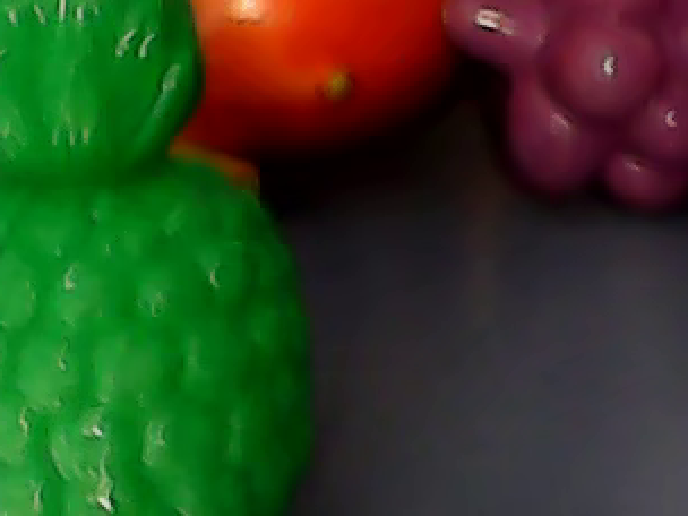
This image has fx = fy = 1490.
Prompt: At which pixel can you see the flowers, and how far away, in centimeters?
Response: No flowers visible.

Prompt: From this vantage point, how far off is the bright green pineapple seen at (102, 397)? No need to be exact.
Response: Approx. 15 cm.

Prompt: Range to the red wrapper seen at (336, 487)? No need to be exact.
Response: No red wrapper in this image.

